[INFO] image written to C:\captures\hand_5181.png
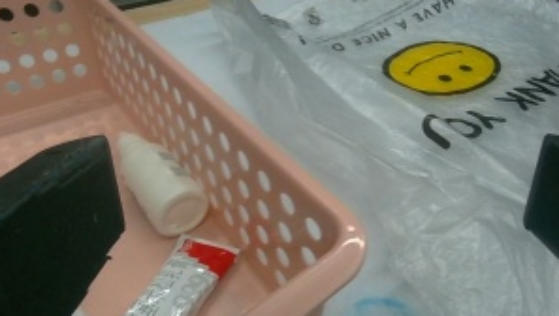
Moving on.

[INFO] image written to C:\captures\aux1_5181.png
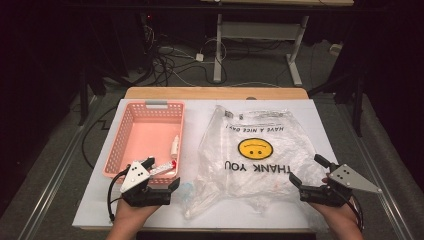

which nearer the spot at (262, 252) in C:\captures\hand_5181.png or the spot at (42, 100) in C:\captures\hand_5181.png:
the spot at (262, 252) in C:\captures\hand_5181.png
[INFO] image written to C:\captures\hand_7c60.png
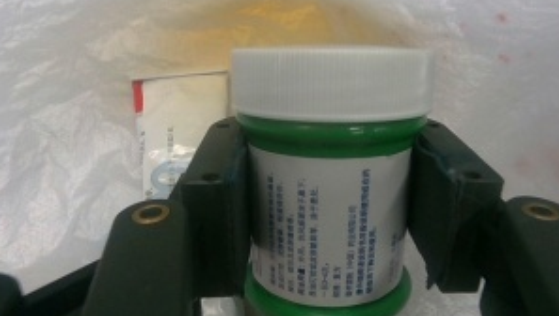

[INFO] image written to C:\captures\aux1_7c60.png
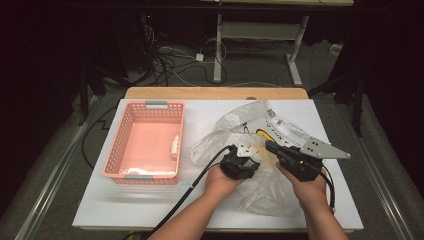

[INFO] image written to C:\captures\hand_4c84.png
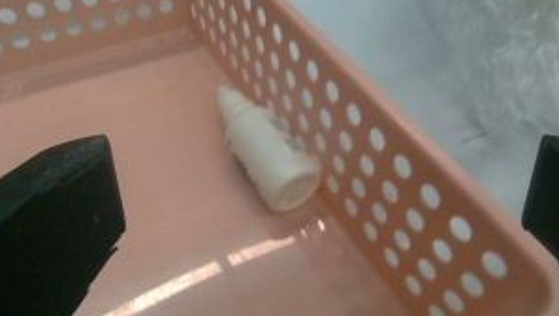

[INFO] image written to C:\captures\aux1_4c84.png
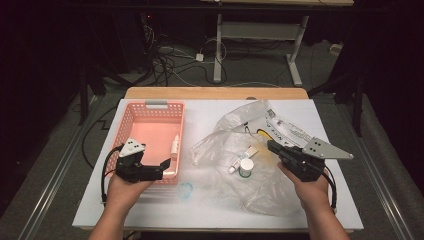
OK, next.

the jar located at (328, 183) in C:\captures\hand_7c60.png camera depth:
0.08 m
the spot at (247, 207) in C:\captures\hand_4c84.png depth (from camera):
0.21 m
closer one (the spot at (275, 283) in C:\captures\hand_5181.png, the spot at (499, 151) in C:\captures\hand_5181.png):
the spot at (275, 283) in C:\captures\hand_5181.png
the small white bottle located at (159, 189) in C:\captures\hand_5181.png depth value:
0.21 m
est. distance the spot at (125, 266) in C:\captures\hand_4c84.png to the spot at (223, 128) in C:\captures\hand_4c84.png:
0.09 m
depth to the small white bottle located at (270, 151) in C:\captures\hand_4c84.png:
0.20 m
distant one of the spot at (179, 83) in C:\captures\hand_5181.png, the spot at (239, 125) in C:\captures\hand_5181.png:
the spot at (179, 83) in C:\captures\hand_5181.png
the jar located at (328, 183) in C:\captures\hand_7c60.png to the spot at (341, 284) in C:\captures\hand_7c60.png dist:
0.02 m
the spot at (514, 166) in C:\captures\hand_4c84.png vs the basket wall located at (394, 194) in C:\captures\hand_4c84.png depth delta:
0.08 m
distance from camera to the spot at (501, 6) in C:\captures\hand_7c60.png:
0.18 m
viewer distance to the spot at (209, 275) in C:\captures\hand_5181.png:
0.19 m
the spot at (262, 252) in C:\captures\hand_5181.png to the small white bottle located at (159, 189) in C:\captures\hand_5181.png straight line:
0.07 m
